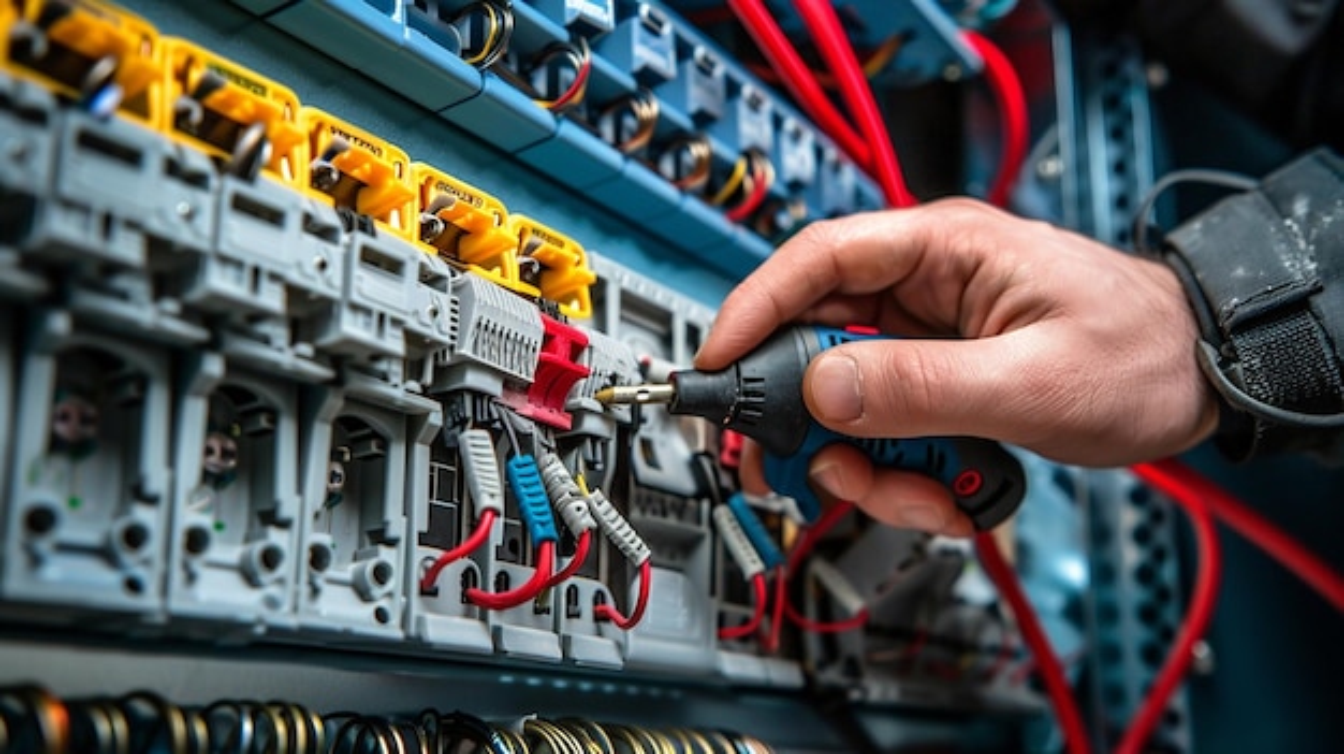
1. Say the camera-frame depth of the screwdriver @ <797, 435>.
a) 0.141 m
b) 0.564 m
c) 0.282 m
b)
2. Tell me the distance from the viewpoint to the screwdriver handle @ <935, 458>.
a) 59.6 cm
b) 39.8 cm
a)
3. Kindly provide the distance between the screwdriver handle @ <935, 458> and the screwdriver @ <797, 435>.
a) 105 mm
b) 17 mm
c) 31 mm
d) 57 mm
d)
